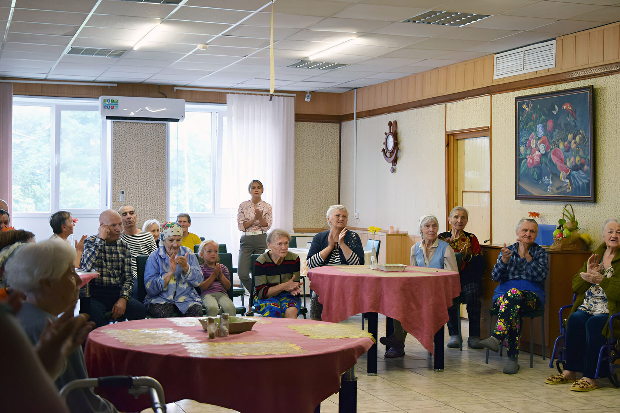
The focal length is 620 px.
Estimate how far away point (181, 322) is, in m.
3.354
